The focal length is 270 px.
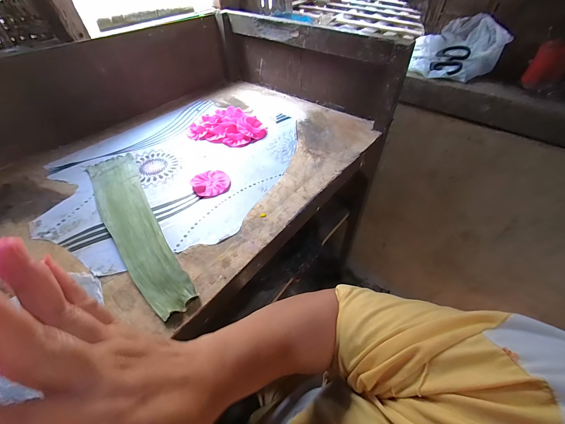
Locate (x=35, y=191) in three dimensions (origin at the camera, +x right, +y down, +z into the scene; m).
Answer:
(-0.457, -0.038, 0.492)

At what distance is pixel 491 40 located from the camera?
523 millimetres

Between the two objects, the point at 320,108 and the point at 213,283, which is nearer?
the point at 213,283

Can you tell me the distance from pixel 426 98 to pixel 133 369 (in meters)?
0.733

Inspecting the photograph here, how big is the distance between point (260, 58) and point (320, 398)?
815mm

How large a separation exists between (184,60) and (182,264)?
2.085 feet

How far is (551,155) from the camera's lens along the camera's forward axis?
0.491 metres

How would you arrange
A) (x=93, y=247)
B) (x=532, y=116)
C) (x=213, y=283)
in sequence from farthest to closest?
(x=532, y=116) → (x=93, y=247) → (x=213, y=283)

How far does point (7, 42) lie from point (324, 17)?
806 mm

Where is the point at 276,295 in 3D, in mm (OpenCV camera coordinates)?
(-15, 203, 651)

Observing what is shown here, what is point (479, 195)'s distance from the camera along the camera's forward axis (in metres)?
0.672

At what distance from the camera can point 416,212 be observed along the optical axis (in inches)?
29.49

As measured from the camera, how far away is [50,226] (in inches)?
17.18

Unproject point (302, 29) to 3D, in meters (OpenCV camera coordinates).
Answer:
(0.046, -0.427, 0.622)

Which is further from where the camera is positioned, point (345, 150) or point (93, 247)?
point (345, 150)

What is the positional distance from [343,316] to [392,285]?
764 mm

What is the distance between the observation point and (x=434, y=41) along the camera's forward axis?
0.610m

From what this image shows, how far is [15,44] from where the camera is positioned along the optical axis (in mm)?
600

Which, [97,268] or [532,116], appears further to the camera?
[532,116]

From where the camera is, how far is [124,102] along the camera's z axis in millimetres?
700

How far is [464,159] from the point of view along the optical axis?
2.103ft

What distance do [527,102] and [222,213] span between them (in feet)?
1.995

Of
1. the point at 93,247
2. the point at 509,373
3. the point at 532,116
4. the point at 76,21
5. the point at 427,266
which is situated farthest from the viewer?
the point at 427,266
